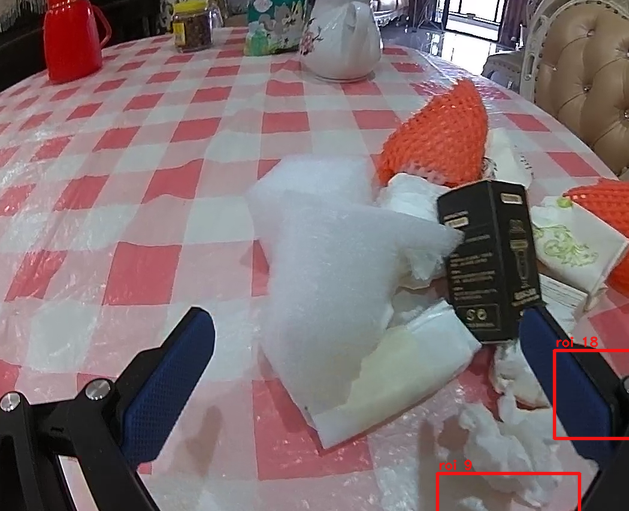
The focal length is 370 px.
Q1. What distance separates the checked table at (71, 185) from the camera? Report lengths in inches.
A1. 13 in

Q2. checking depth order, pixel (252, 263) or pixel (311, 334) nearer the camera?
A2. pixel (311, 334)

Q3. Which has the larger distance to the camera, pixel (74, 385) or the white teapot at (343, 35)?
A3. the white teapot at (343, 35)

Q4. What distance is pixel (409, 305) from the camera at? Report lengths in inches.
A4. 8 in

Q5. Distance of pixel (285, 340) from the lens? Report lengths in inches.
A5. 6 in

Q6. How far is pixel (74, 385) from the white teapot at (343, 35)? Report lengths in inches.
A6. 20 in

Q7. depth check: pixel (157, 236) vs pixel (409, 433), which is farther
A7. pixel (157, 236)

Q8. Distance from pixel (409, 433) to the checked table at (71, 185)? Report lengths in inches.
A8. 15 in

